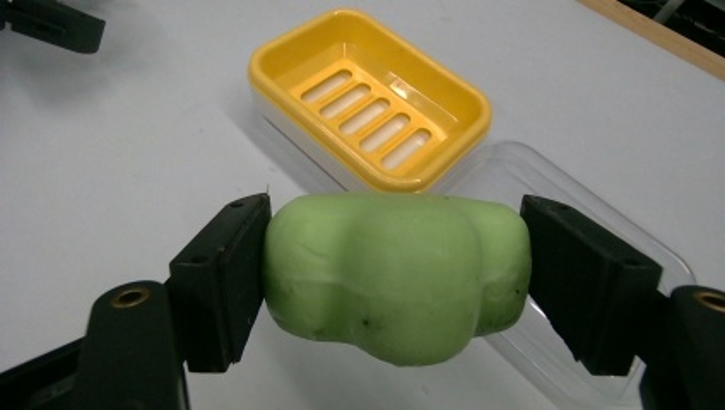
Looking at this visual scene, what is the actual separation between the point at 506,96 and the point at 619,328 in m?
0.23

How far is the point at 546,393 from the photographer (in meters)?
0.17

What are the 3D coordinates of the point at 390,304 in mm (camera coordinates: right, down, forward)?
(5, 18, 68)

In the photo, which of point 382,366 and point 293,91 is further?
point 293,91

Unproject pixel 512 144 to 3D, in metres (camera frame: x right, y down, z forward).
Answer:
(0.100, -0.040, 0.247)

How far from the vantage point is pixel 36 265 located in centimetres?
18.0

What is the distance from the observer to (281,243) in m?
0.08

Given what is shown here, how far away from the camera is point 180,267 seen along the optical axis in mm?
66

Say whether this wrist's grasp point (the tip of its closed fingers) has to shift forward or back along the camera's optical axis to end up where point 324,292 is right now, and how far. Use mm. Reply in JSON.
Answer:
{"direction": "back", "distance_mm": 35}

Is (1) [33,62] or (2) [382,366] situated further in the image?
(1) [33,62]

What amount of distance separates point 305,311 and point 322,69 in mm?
207

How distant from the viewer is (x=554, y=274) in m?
0.08

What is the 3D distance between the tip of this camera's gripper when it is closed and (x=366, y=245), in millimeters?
40

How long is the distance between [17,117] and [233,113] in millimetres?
125

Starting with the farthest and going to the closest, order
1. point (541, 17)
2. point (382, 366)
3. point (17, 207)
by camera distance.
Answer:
point (541, 17) → point (17, 207) → point (382, 366)

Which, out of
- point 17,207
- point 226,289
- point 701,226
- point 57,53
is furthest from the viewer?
point 57,53

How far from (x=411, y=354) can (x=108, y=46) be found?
299mm

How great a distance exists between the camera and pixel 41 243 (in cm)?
18.6

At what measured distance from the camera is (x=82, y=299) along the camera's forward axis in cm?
17.5

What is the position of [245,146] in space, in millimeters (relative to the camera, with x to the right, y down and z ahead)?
(-71, -36, 227)

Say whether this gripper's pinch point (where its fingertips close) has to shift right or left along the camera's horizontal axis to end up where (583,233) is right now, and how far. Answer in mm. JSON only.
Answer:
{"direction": "right", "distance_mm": 37}

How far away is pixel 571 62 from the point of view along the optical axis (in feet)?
0.97

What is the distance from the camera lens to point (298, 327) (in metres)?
0.08

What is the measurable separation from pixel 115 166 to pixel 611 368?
24.2 centimetres

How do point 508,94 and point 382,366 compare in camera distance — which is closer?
point 382,366

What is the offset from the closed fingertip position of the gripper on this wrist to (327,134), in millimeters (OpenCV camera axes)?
(-27, -43, 80)

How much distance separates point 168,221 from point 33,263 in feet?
0.21
